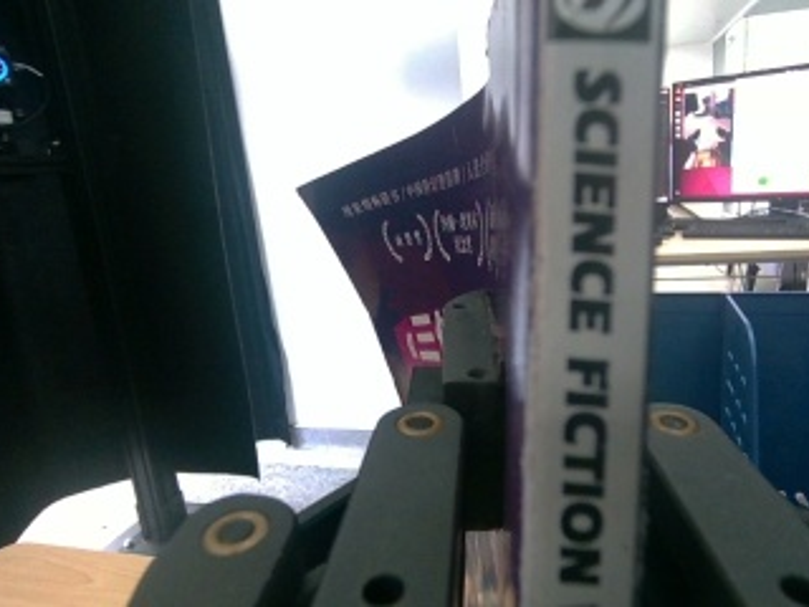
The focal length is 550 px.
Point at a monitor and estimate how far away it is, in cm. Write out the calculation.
Position in the image: (797, 132)
Edge pixels: (799, 65), (803, 197)
Size in pixels = √((803 − 799)² + (197 − 65)²) = 132 px
Physical size ≈ 35.3 cm
Distance from the camera = focal length × physical size / size in pixels = 550 × 35.3 / 132 = 147.1 cm
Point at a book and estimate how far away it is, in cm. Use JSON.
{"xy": [577, 51], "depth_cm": 4.2}
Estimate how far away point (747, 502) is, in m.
0.057
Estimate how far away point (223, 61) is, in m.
1.792
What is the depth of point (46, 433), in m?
1.396
